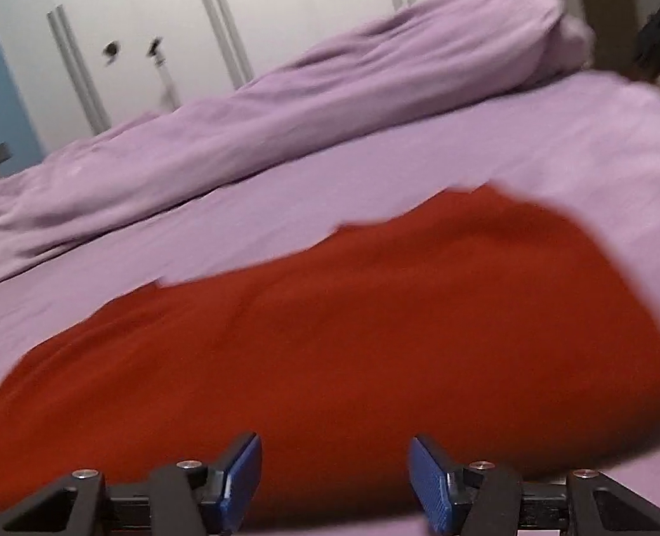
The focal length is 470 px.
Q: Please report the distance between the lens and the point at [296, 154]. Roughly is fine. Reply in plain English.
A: The point at [296, 154] sits about 0.69 meters away.
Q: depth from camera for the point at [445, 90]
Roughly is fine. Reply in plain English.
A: Maybe 0.66 meters.
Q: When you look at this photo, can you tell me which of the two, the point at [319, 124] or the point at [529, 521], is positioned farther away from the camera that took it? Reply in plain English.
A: That's the point at [319, 124].
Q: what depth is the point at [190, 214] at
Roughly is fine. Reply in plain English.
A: It's about 0.65 meters away.
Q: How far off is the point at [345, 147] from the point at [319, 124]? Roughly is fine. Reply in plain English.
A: 0.06 meters or so.
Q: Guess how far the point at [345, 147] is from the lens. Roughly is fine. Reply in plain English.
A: Roughly 0.66 meters from the viewpoint.
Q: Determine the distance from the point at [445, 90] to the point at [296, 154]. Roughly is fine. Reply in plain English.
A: About 0.24 meters.
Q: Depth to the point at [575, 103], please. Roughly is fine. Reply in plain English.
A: It's about 0.55 meters away.
